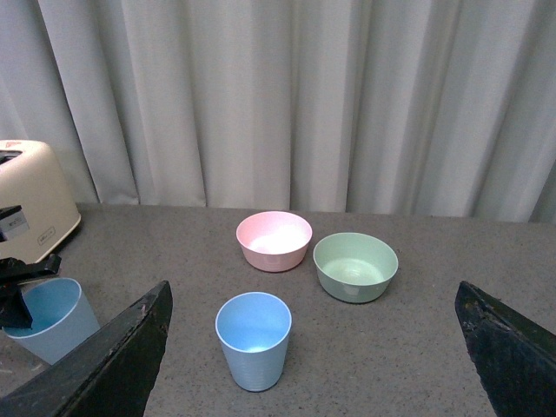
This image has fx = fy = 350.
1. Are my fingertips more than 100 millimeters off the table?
Yes.
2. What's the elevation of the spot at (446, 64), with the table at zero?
The spot at (446, 64) is 270 millimeters above the table.
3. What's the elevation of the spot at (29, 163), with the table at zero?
The spot at (29, 163) is 150 millimeters above the table.
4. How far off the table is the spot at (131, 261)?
Measured up from the table, the spot at (131, 261) is at 0 millimeters.
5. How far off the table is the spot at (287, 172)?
Relative to the table, the height of the spot at (287, 172) is 75 millimeters.
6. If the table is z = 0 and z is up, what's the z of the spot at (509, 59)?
Relative to the table, the height of the spot at (509, 59) is 283 millimeters.
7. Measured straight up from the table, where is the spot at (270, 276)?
Relative to the table, the height of the spot at (270, 276) is 0 millimeters.
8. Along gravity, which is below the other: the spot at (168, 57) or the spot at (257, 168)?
The one that's lower is the spot at (257, 168).
